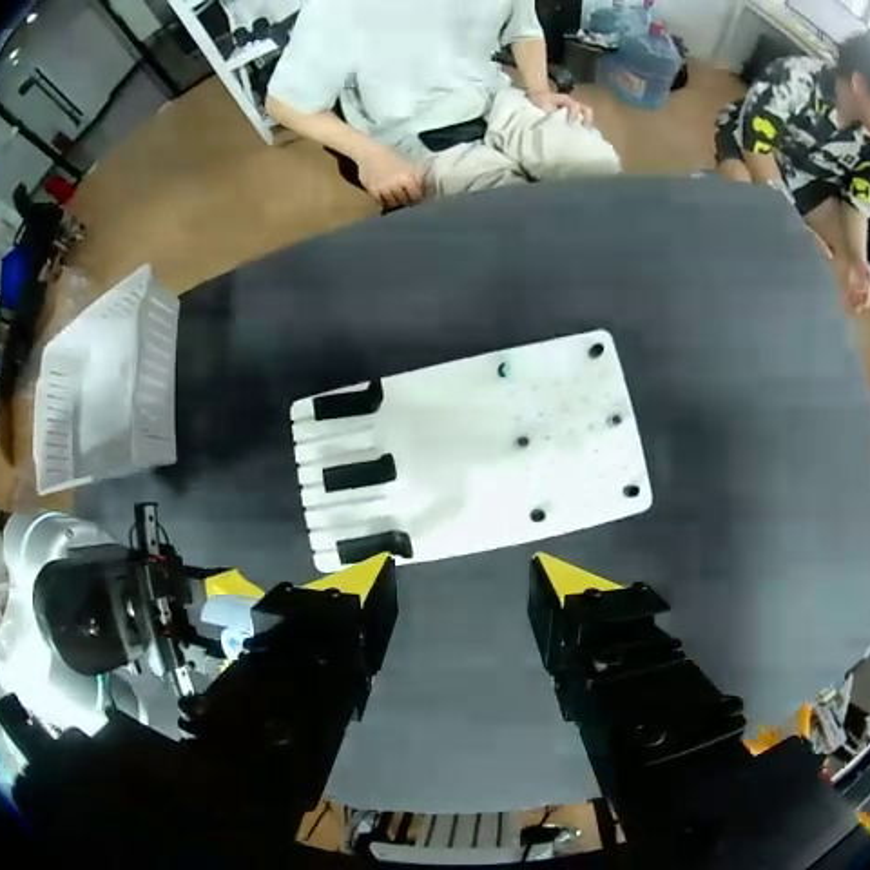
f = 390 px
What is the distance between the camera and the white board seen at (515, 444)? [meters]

about 0.312 m

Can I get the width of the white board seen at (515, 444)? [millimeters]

about 159 mm

